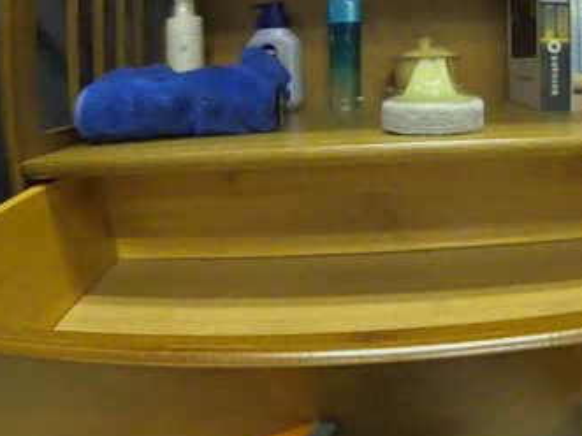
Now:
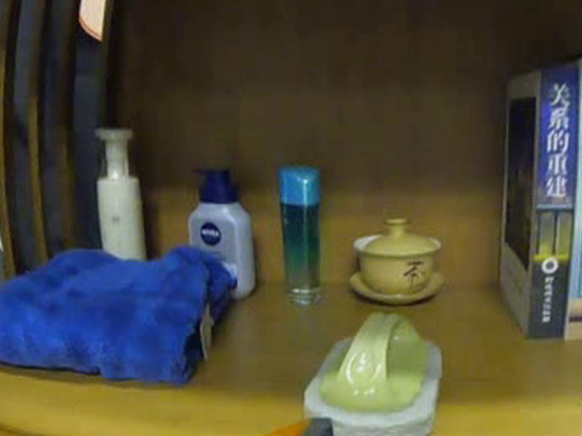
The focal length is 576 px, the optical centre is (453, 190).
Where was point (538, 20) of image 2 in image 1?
out of view
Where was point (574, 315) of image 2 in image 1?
[577, 88]
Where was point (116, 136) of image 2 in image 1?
out of view
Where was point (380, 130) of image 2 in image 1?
out of view
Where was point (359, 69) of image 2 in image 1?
out of view
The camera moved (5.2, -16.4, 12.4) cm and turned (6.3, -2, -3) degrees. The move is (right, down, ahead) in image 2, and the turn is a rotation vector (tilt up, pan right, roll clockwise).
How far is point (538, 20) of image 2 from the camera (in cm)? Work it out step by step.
Same point in image 1: out of view, so can't triangulate
Depth by eye ≈ 59.8 cm
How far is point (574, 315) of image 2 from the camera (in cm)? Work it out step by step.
Same point in image 1: (577, 88)
Lens distortion: too large to triangulate
Depth by eye ≈ 46.1 cm
